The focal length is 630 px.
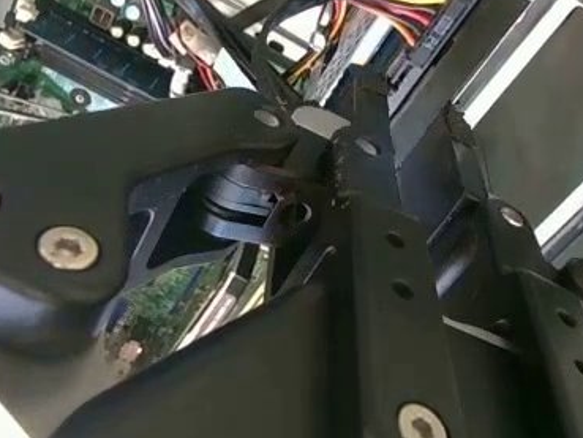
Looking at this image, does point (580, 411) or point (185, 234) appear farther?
point (185, 234)

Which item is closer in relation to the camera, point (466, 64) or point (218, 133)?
point (218, 133)

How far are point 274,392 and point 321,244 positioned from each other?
0.114 ft

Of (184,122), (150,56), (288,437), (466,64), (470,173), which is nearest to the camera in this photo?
(288,437)

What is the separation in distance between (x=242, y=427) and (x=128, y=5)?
0.990ft

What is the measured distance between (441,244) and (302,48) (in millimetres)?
241

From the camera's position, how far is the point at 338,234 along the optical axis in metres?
0.093

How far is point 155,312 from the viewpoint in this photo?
1.542ft

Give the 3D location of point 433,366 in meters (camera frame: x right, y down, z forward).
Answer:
(0.016, 0.017, 0.072)

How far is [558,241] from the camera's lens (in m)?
0.193

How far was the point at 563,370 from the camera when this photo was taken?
3.10 inches

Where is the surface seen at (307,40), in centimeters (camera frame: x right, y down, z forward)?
(0.9, -9.8, 34.0)

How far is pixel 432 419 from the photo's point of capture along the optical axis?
0.065m

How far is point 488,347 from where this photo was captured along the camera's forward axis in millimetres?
89

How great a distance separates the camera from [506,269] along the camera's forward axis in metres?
0.102

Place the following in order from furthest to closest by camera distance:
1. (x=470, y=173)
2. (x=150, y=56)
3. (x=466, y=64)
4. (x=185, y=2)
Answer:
(x=150, y=56)
(x=185, y=2)
(x=466, y=64)
(x=470, y=173)

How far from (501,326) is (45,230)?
2.56 inches

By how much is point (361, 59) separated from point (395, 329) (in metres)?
0.132

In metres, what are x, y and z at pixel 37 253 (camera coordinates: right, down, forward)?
(-0.026, 0.003, 0.069)

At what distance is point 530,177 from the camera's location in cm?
26.2

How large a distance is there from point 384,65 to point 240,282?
0.184 metres

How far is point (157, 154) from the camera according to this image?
0.091 m

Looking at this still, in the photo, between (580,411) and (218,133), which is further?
(218,133)
